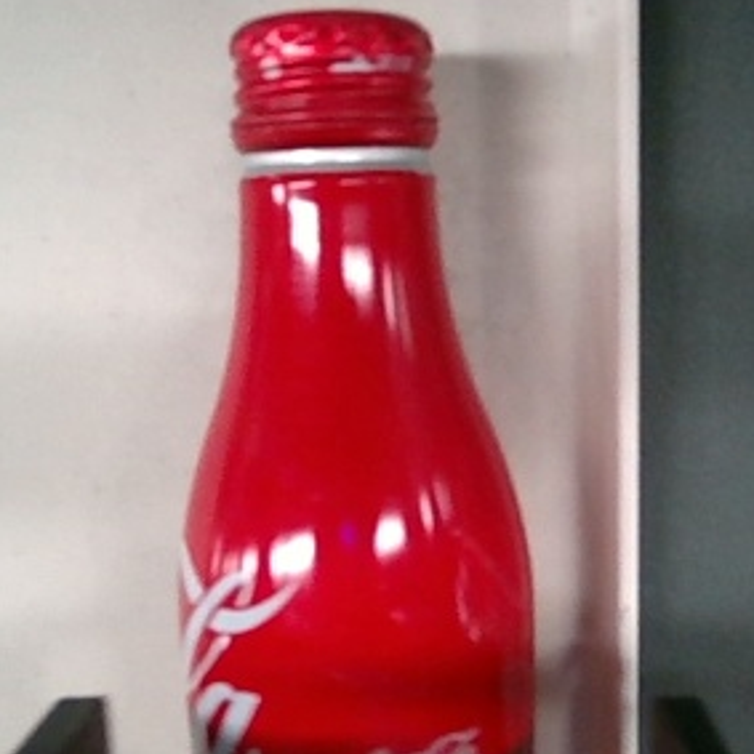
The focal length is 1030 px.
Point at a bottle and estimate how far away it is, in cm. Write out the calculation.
Position in the image: (353, 574)
Endpoints: (187, 518), (515, 508)
Size in pixels = √((515 − 187)² + (518 − 508)²) = 328 px
Physical size ≈ 4.9 cm
Depth = focal length × physical size / size in pixels = 1030 × 4.9 / 328 = 15.4 cm
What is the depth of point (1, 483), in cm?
18.7
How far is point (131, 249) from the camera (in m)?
0.180
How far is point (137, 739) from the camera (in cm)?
19.2
